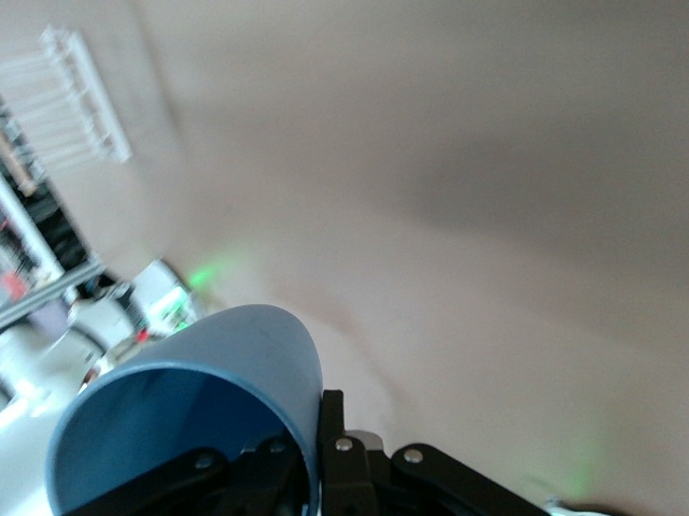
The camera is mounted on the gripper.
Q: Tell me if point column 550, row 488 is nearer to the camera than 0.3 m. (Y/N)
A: N
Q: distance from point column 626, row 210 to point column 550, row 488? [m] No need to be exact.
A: 0.42 m
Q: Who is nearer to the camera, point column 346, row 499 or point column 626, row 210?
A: point column 346, row 499
